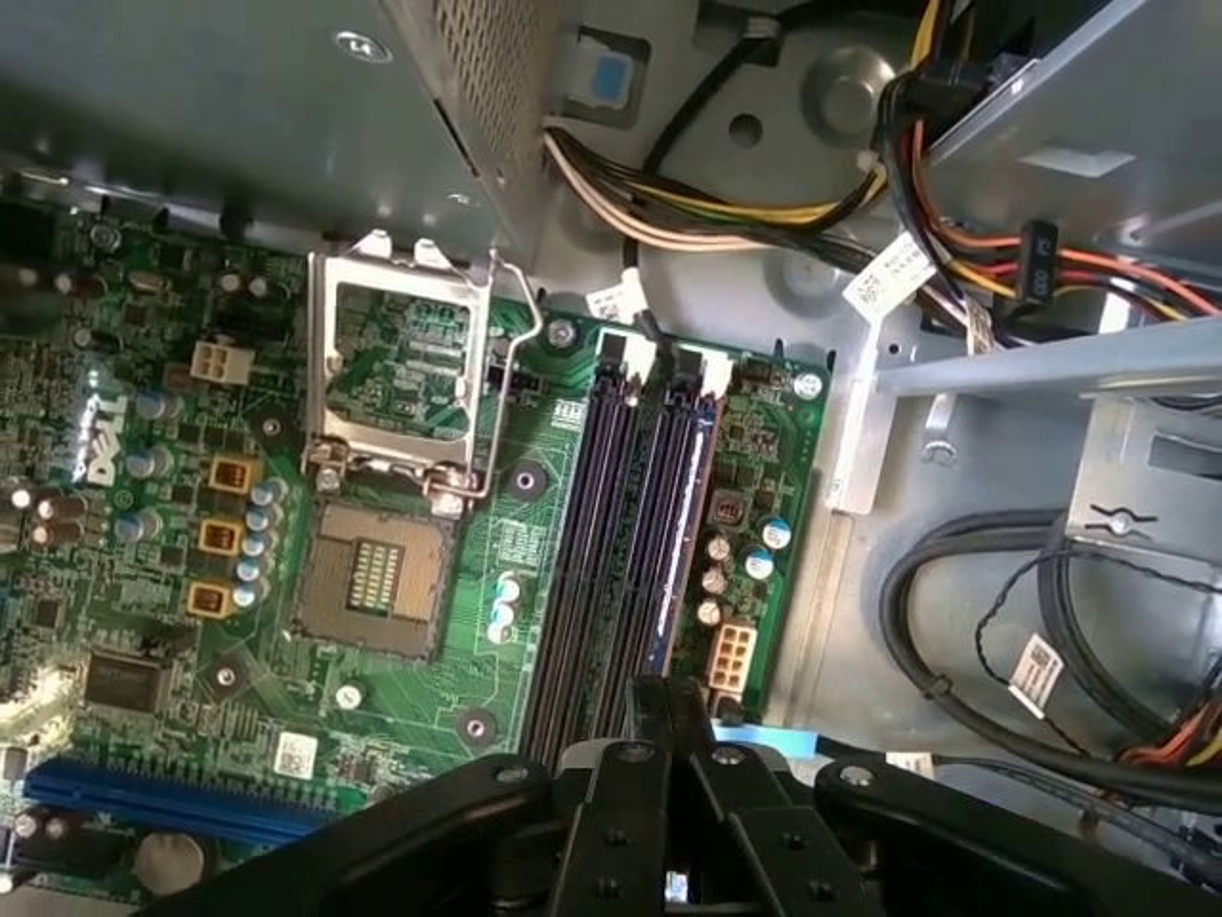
Carrying the empty processor socket to the ram means a horizontal move to the right in the frame.
In the frame, the empty processor socket relative to the green motherboard at pixel (172, 478) is on the right.
